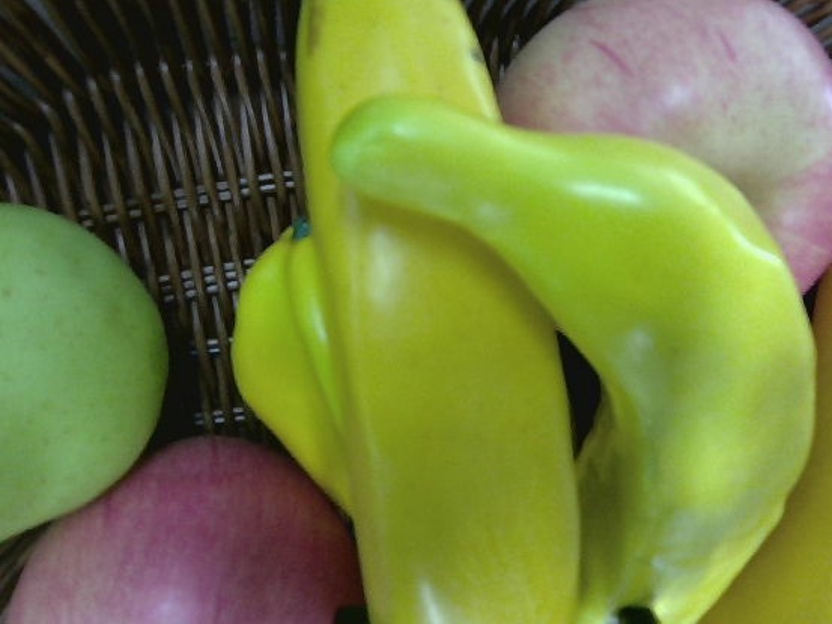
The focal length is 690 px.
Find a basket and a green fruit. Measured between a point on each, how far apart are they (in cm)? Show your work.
Basket: at (178, 84), depth ~ 17.1 cm
Green fruit: at (44, 370), depth ~ 13.0 cm
Offset across the image ~ 6.5 cm
Depth offset = 17.1 - 13.0 = 4.1 cm
Distance = sqrt(offset across the image**2 + depth offset**2) = sqrt(6.5**2 + 4.1**2) = 7.7 cm
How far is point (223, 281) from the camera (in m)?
0.190
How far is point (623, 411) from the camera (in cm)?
10.1
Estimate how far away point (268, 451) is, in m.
0.174
